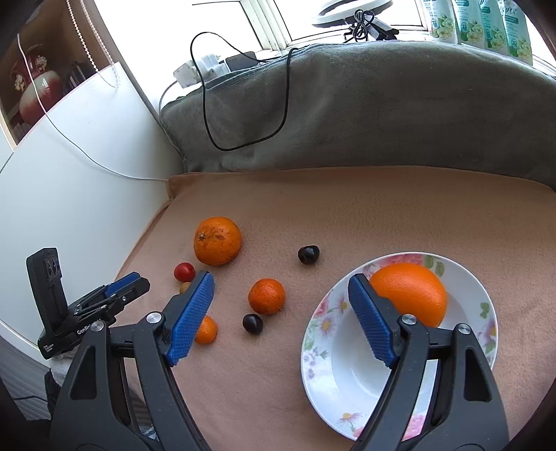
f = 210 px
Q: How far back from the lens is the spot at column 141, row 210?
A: 430 mm
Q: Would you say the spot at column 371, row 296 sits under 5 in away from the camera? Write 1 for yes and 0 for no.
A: 1
